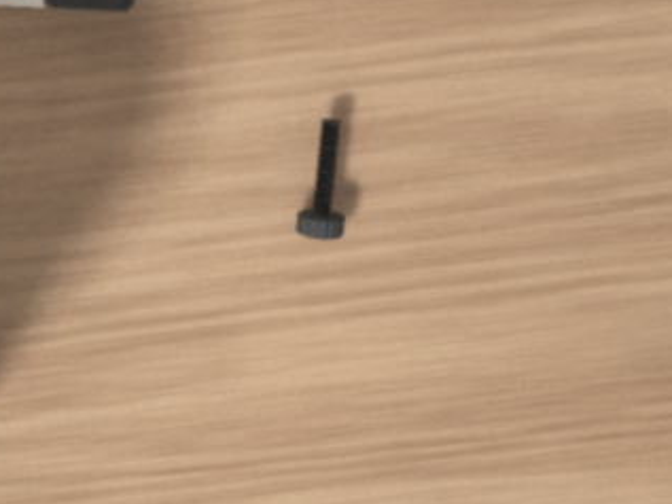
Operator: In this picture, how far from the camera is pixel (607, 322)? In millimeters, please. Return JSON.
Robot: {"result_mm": 189}
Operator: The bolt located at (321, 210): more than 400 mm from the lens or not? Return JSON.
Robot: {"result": false}
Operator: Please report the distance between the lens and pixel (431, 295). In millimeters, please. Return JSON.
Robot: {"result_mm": 186}
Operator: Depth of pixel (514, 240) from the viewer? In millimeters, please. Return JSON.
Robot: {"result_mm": 184}
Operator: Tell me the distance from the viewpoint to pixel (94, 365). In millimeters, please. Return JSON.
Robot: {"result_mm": 185}
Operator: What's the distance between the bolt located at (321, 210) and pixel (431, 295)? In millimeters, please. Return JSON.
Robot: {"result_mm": 24}
